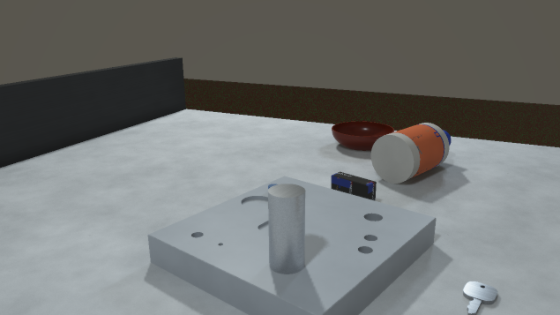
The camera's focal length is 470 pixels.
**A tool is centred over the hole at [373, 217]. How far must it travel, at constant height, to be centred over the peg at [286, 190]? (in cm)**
12.3 centimeters

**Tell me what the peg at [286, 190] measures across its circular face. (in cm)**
2.8 centimeters

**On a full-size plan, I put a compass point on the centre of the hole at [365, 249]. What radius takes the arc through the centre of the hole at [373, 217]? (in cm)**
6.7 centimeters

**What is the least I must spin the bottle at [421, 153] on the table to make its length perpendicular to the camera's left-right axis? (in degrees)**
46 degrees

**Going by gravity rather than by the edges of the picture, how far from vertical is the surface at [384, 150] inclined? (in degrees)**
0 degrees

